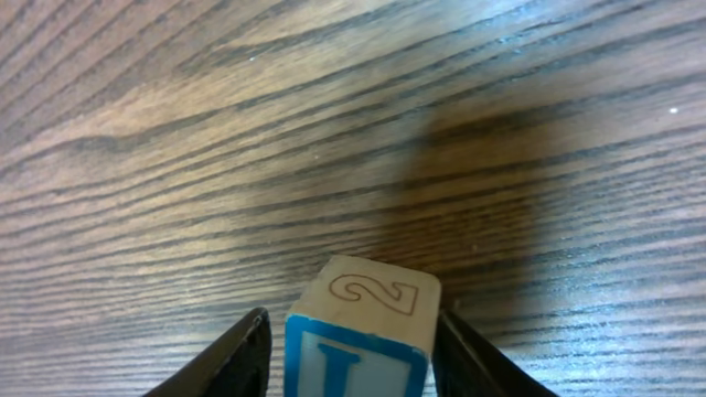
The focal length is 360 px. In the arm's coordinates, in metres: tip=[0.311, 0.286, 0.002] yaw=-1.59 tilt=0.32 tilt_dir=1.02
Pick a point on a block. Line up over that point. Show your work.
Block: pixel (364, 314)
Going straight down, the gripper lands at: (349, 328)
Offset right in the image ~ 0.008 m
Offset up in the image ~ 0.017 m
Image right, in the arm's axes = (cos(yaw), sin(yaw)) = (cos(-1.59), sin(-1.59)) = (-0.019, -1.000)
Image up, in the arm's axes = (-sin(yaw), cos(yaw)) = (1.000, -0.019)
Move = offset right * image right + offset up * image up = 0.008 * (-0.019, -1.000) + 0.017 * (1.000, -0.019) = (0.017, -0.008) m
New position = tip + move = (0.311, 0.286) + (0.017, -0.008) = (0.328, 0.278) m
Distance to move = sqrt(0.017**2 + (-0.008)**2) = 0.019 m
Lined up before the move (within 0.02 m)? 0.019 < 0.02, so yes
